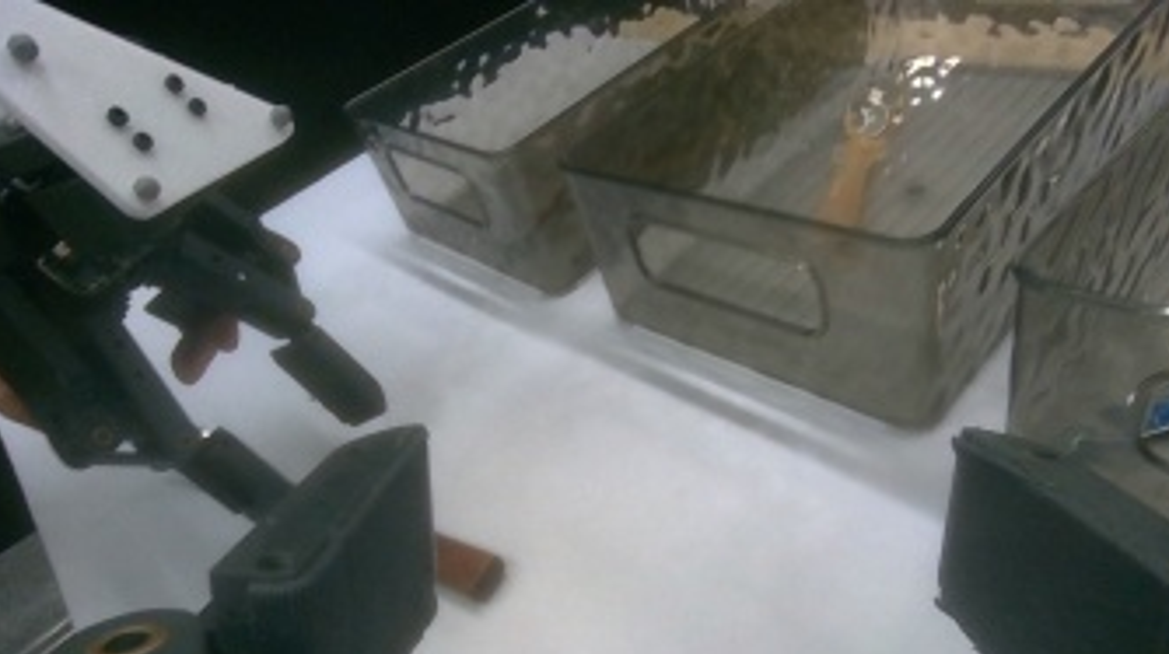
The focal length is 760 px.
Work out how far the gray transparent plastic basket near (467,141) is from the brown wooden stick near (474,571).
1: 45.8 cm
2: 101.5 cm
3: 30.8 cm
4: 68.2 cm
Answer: 3: 30.8 cm
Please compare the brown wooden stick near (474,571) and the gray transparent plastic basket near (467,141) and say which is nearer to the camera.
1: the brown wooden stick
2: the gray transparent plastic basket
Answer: 1: the brown wooden stick
